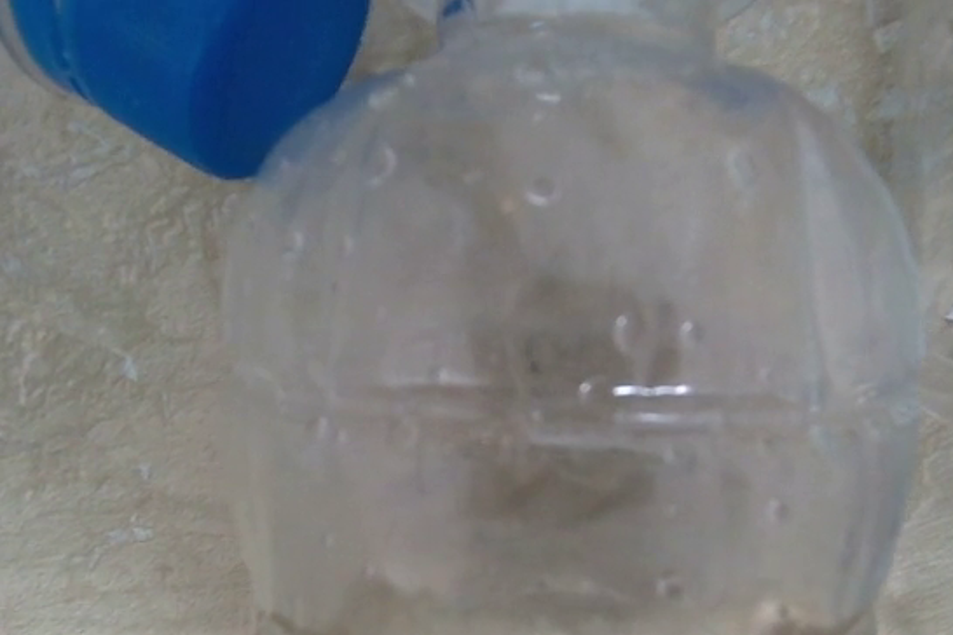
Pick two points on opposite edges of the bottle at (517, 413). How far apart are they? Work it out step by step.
Real size ≈ 10.4 cm
Opposite edges: (233, 413), (917, 413)
Apparent size = 917 - 233 = 684 px
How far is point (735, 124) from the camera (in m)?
0.09
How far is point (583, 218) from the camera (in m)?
0.08
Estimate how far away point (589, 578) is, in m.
0.06
